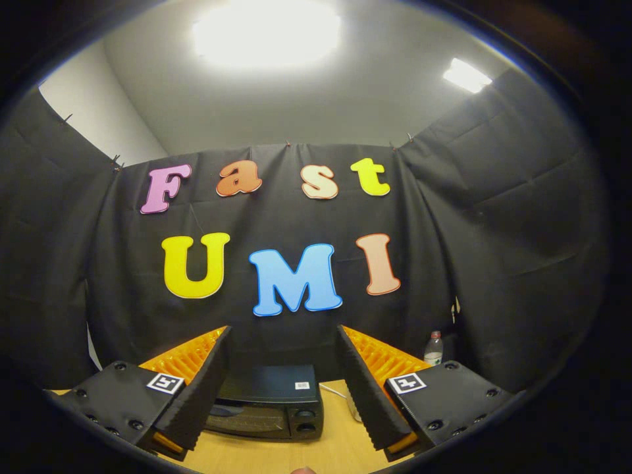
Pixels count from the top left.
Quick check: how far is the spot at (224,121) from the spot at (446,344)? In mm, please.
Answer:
roughly 2593 mm
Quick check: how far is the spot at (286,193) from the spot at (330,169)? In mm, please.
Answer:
roughly 296 mm
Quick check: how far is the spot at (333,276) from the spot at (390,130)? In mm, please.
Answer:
roughly 2017 mm
